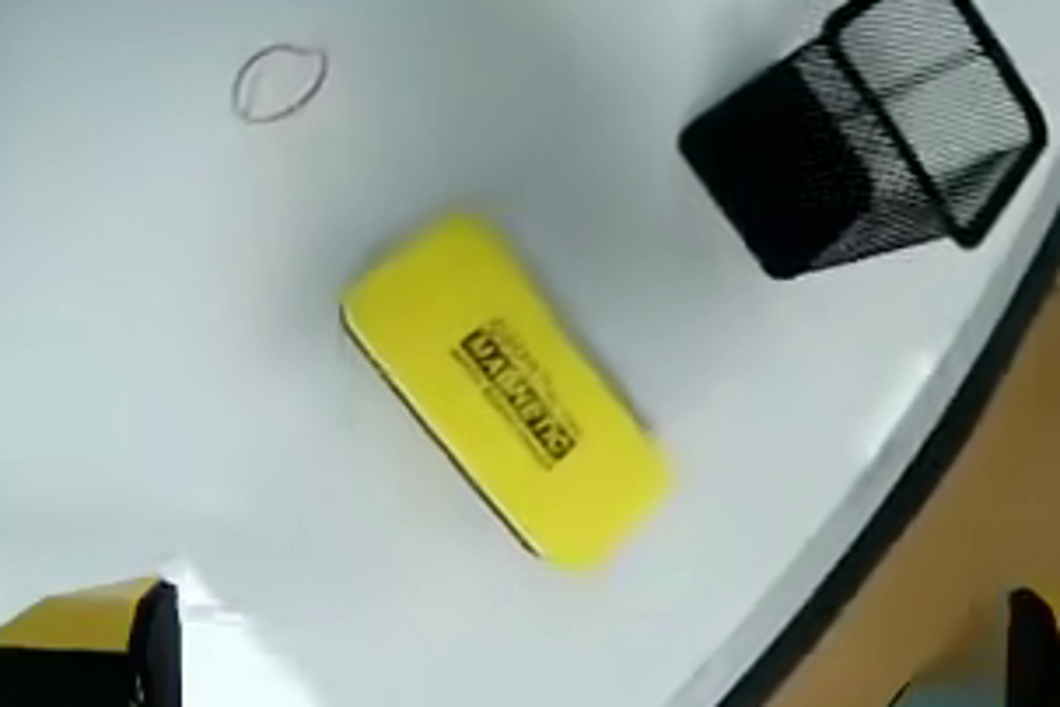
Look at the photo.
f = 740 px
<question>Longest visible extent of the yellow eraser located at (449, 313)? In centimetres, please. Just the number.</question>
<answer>11.0</answer>
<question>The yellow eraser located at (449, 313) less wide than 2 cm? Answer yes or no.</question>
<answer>no</answer>
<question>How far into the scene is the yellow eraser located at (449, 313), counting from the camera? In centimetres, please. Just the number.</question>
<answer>20.8</answer>
